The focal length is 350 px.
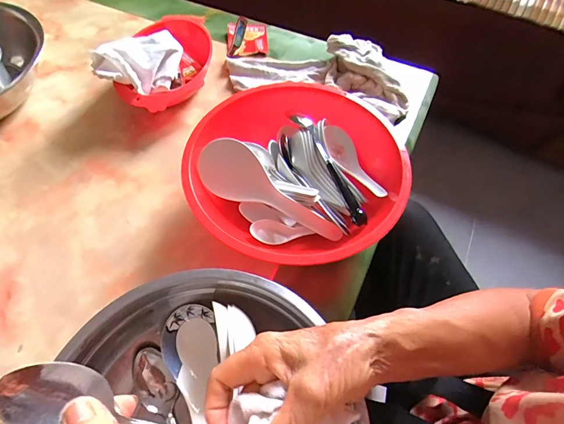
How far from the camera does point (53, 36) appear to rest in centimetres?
61.9

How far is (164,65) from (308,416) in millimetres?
500

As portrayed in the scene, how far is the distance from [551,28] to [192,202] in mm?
926

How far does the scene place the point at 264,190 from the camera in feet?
1.272

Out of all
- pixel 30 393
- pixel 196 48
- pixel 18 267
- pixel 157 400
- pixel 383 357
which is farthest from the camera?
pixel 196 48

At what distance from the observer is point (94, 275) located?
15.62 inches

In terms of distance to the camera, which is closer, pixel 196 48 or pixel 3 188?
pixel 3 188

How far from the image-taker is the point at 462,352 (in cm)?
27.6

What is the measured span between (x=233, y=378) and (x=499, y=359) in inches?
8.78

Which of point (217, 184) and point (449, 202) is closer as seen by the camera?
point (217, 184)

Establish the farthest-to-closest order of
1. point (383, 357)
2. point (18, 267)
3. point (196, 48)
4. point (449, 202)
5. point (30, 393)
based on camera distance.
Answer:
point (449, 202)
point (196, 48)
point (18, 267)
point (383, 357)
point (30, 393)

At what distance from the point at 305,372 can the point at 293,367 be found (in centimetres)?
1.2

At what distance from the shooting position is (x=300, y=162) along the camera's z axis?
431 millimetres

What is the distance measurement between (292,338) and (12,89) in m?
0.529

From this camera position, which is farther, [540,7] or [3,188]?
[540,7]

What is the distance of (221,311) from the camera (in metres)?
0.328

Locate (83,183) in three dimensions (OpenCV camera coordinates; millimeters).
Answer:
(-265, -38, 461)

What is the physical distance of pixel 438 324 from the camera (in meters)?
0.271

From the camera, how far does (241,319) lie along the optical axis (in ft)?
1.067

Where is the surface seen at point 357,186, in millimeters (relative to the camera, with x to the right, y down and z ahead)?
(92, -31, 419)

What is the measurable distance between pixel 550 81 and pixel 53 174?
44.38 inches

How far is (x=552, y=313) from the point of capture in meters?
0.278

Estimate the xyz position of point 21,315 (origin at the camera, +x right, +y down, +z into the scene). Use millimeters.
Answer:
(-283, 113, 374)
